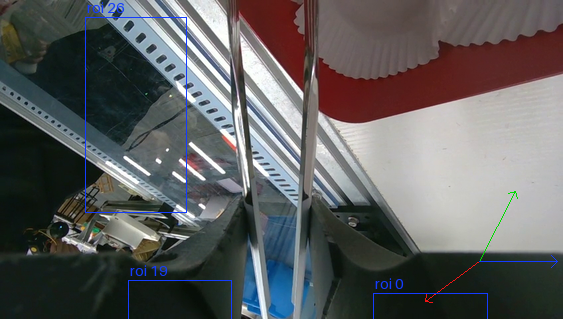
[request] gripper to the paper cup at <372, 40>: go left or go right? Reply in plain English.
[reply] Should be right.
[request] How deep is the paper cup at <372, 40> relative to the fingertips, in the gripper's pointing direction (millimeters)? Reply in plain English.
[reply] About 59 millimeters along the axis.
